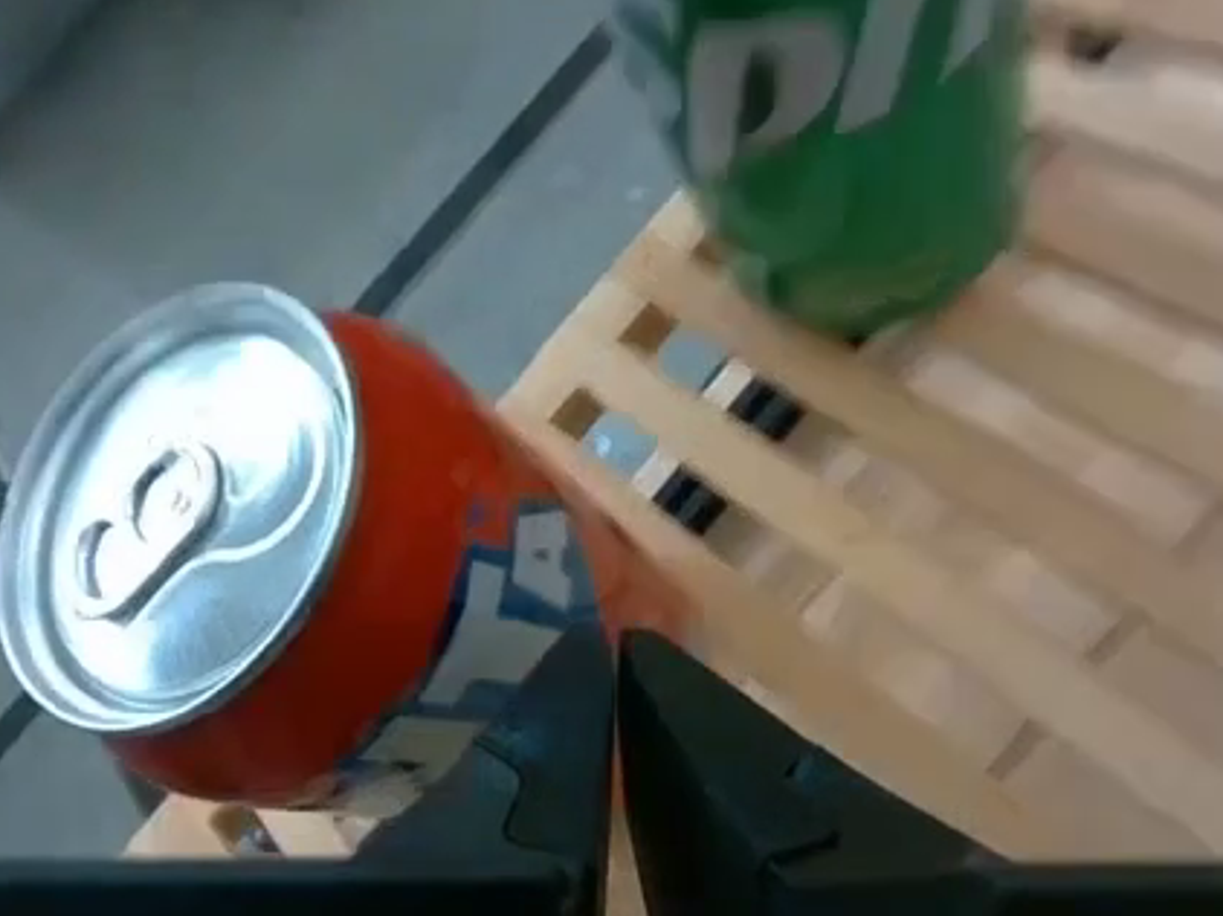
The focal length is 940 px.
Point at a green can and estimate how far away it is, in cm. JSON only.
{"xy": [824, 76], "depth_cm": 13.2}
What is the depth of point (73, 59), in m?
2.399
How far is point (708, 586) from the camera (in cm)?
20.2
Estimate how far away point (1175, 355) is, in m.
0.183
